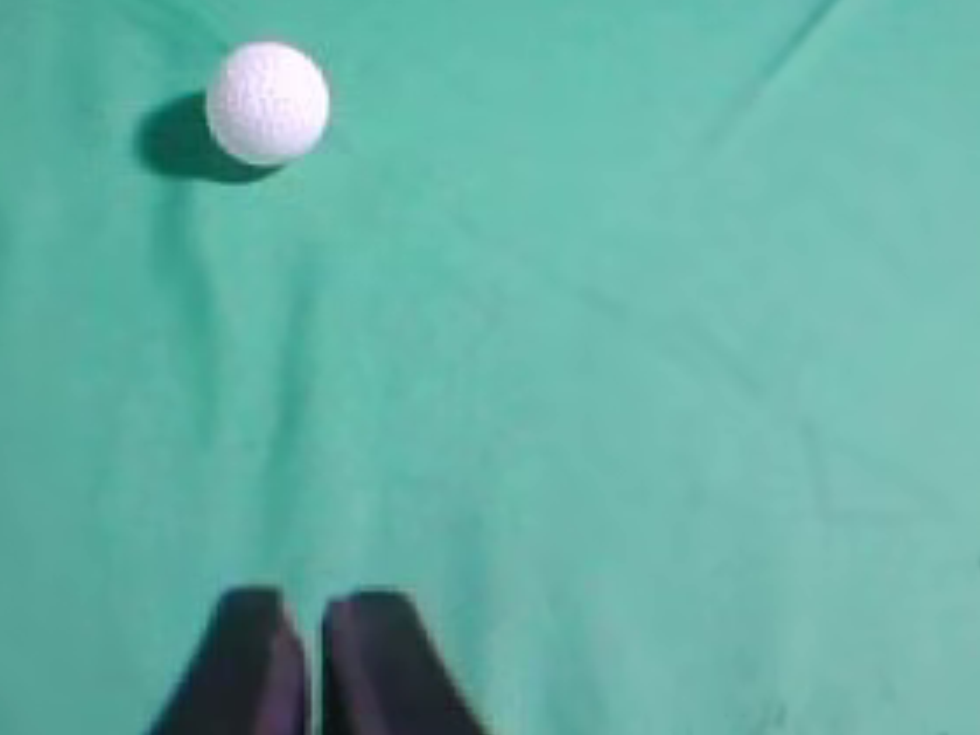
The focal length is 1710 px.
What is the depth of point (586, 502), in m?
0.499
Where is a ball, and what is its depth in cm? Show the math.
Location: (271, 89)
Edge pixels: (269, 43), (269, 166)
Apparent size = 166 − 43 = 123 px
True size ≈ 3.9 cm
Depth = focal length × true size / apparent size = 1710 × 3.9 / 123 = 54.2 cm
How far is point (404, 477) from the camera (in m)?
0.507
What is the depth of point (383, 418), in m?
0.519
